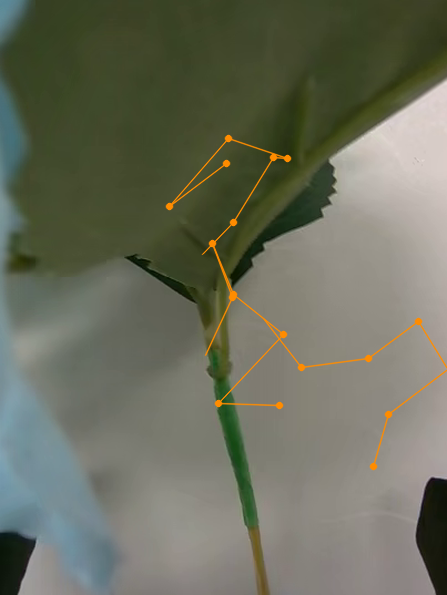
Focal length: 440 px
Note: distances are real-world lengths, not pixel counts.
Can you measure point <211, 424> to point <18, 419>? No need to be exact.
Approximately 2 inches

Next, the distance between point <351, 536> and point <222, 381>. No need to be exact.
Approximately 3 inches

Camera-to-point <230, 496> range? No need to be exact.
Approximately 6 inches

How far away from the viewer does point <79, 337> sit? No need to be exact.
Approximately 5 inches

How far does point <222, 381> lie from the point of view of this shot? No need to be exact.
Approximately 6 inches

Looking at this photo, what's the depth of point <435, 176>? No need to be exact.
Approximately 8 inches

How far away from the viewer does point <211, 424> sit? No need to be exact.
Approximately 6 inches

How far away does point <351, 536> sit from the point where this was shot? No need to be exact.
Approximately 6 inches

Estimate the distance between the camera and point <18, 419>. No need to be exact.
Approximately 5 inches

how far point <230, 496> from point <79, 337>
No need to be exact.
Approximately 3 inches

